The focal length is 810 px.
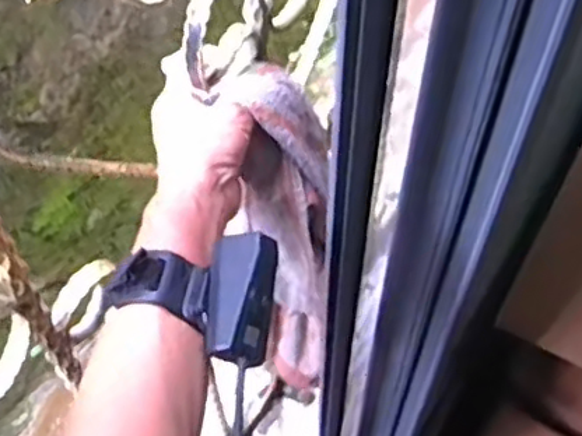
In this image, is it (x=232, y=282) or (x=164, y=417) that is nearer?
(x=164, y=417)

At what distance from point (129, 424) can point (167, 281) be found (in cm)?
8.7

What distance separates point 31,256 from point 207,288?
154.1 cm

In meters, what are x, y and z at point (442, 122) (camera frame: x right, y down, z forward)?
(0.090, -0.057, 0.478)

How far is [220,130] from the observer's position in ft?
1.68

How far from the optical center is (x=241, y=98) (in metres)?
0.53

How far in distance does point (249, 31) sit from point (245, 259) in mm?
195

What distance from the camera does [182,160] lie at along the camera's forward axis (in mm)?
507

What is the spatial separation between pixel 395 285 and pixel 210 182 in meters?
0.22

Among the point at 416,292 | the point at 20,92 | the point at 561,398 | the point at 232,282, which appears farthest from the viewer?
the point at 20,92

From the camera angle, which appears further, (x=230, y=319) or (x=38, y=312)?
(x=38, y=312)

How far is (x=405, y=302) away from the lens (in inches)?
26.36

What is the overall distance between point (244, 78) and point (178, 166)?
0.283ft

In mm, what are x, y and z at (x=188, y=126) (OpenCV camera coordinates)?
(-68, -60, 532)

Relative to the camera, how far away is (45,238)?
6.251ft

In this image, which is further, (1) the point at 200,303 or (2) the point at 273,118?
(2) the point at 273,118

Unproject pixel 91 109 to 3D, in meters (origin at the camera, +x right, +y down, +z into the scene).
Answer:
(-0.458, -0.249, 1.850)

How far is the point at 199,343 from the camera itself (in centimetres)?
43.7

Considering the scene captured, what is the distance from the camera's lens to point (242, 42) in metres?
0.56

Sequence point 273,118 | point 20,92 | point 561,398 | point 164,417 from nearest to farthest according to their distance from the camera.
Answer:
point 164,417 < point 273,118 < point 561,398 < point 20,92

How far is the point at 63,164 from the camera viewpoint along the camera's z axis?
0.44 m

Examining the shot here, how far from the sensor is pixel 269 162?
1.841ft

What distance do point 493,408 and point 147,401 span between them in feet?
3.16
